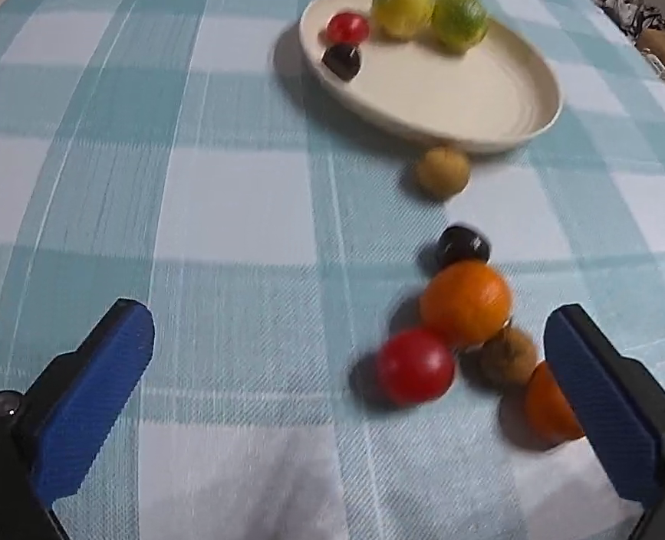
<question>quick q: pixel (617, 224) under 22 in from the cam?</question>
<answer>Yes</answer>
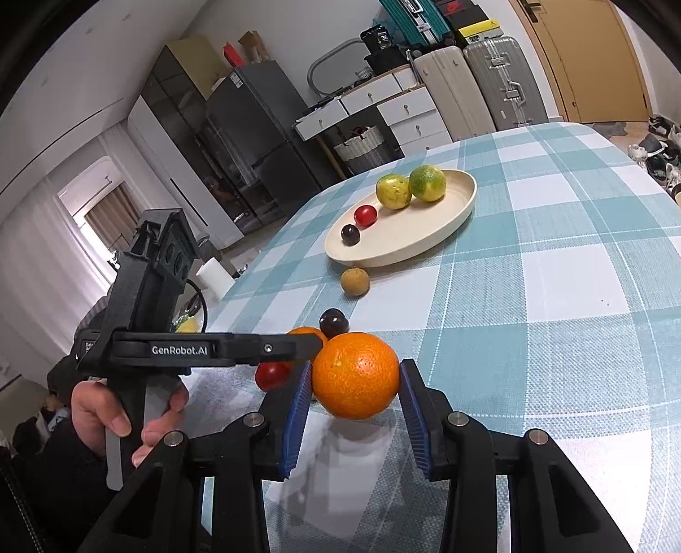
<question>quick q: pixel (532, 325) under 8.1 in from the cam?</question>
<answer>Yes</answer>
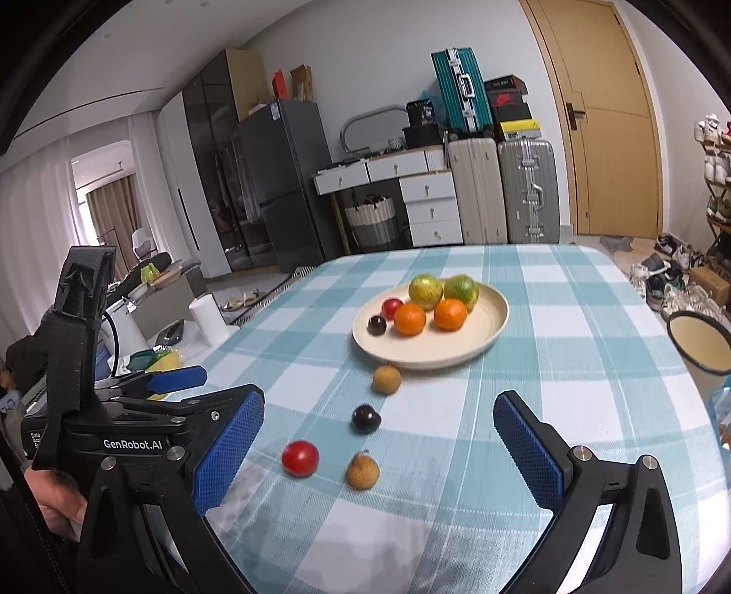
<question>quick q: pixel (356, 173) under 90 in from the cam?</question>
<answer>Yes</answer>
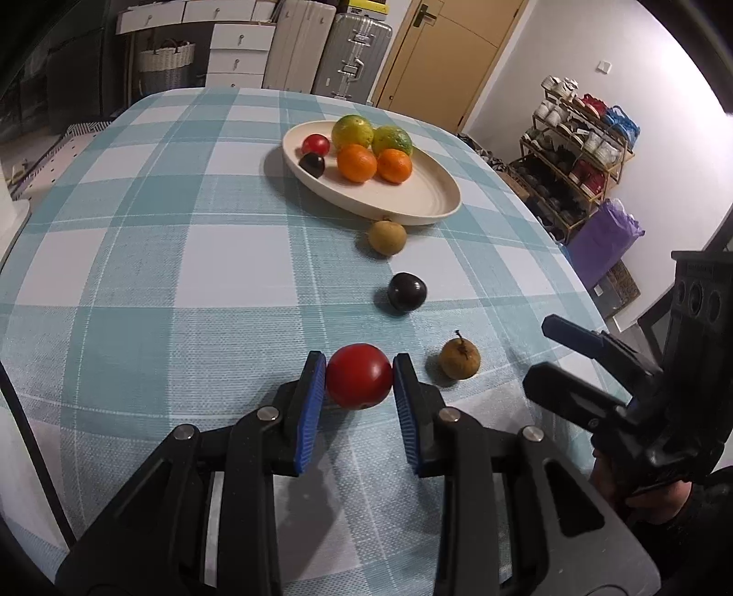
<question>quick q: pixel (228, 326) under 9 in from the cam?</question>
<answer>Yes</answer>
